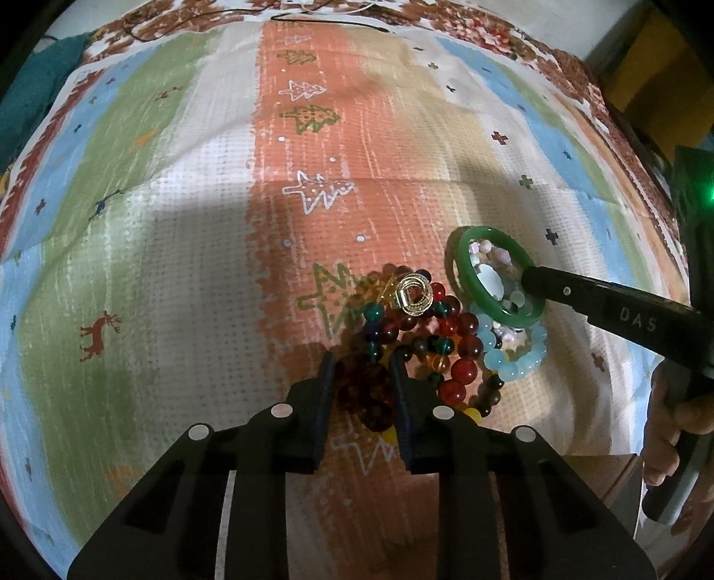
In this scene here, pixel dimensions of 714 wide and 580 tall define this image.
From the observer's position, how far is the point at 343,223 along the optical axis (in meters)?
0.149

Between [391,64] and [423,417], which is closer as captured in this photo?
[423,417]

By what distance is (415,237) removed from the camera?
0.157m

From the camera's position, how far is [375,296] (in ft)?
0.452

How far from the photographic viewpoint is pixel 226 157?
14.0 centimetres

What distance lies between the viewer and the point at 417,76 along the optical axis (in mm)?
246

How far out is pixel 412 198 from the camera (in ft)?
0.547

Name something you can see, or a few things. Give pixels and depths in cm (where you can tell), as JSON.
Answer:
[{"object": "dark red bead bracelet", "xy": [363, 392]}, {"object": "thin dark cord", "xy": [330, 20]}, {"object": "pale blue bead bracelet", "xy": [513, 357]}, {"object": "patterned cloth", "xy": [312, 134], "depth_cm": 16.3}]

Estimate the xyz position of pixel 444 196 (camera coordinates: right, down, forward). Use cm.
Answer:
(5.7, -6.7, 17.4)

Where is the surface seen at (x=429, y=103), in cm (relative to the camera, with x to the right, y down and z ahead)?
(6.7, -18.9, 21.8)

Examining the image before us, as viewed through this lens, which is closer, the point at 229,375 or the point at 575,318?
the point at 229,375

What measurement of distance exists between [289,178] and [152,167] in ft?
0.328

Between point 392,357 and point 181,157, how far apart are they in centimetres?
17.2

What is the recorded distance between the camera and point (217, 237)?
0.130m

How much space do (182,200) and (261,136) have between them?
6.5cm

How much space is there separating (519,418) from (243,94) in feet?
1.048

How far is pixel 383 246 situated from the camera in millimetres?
150

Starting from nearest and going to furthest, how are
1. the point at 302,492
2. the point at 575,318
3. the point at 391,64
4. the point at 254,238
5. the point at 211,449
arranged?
the point at 211,449 < the point at 302,492 < the point at 254,238 < the point at 575,318 < the point at 391,64
